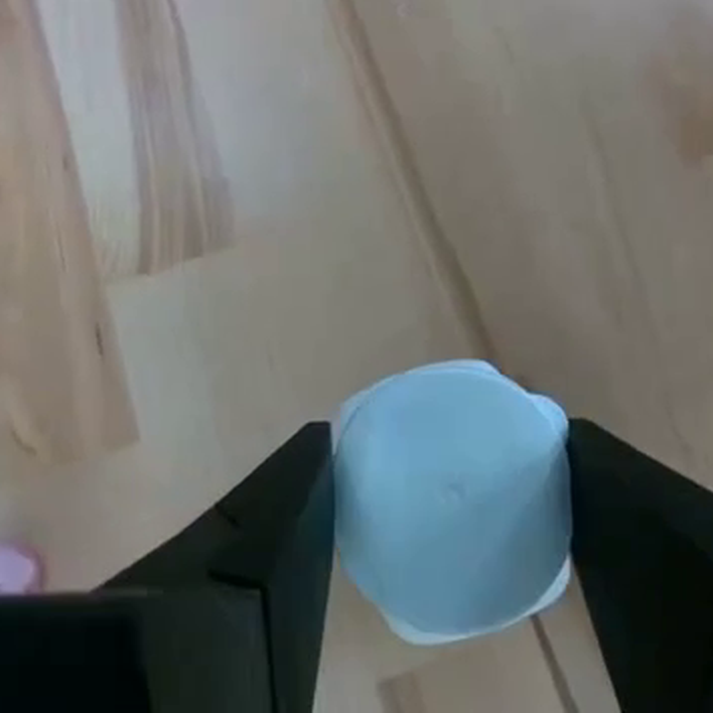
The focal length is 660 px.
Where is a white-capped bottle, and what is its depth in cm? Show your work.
Position in the image: (452, 522)
Endpoints: (453, 361), (453, 641)
Size in pixels = 641 - 361 = 280 px
True size ≈ 4.1 cm
Depth = focal length · true size / size in pixels = 660 · 4.1 / 280 = 9.7 cm
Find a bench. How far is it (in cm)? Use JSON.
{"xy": [164, 291], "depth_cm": 19.5}
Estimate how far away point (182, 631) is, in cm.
4.4
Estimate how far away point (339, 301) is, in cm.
19.4
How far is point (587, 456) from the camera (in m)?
0.093
